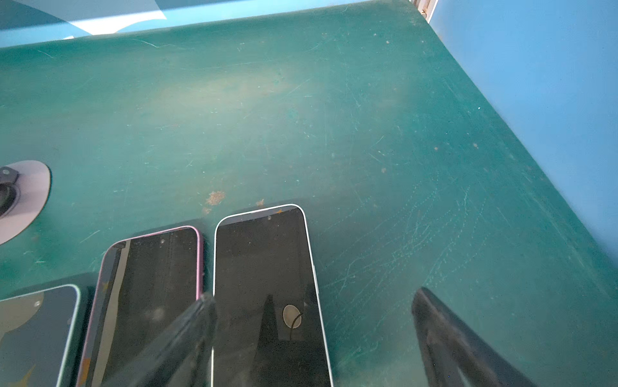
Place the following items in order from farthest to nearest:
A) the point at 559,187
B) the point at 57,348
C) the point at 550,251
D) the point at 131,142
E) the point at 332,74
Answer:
1. the point at 332,74
2. the point at 131,142
3. the point at 559,187
4. the point at 550,251
5. the point at 57,348

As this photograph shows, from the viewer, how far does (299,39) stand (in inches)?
11.80

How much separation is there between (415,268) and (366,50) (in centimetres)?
25.2

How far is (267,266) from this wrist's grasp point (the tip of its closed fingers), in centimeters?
7.3

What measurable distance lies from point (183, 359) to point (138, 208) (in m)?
0.157

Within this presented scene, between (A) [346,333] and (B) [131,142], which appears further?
(B) [131,142]

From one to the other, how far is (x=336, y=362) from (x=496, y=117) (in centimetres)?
26.3

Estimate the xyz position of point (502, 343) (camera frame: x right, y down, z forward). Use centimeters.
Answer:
(12.4, 10.1, 14.1)

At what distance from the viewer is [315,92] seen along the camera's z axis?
9.87 inches

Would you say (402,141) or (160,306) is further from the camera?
(402,141)

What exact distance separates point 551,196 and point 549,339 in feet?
0.354

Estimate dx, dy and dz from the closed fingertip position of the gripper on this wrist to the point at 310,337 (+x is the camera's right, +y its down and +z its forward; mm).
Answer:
(1, 45, 44)

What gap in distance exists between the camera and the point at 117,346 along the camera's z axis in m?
0.139

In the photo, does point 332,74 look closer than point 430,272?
No

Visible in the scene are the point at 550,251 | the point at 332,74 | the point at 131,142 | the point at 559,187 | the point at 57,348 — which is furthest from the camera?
the point at 332,74

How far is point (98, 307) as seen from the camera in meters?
0.149

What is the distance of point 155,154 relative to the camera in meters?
0.214

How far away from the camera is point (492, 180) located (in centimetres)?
19.4

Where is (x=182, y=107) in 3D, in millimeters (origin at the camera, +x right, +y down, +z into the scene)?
(-144, -73, 243)

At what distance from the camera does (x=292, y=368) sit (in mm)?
132

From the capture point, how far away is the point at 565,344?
13.9 cm

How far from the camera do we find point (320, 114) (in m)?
0.235

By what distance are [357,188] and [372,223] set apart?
0.032 metres

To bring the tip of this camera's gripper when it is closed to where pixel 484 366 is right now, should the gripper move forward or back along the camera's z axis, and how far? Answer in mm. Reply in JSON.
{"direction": "back", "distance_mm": 38}

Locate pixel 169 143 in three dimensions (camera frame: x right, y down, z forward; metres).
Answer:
(-0.144, -0.032, 0.220)

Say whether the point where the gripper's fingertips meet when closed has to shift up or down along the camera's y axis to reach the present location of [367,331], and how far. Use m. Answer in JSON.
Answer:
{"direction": "down", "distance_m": 0.046}

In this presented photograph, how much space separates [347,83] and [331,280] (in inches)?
7.93
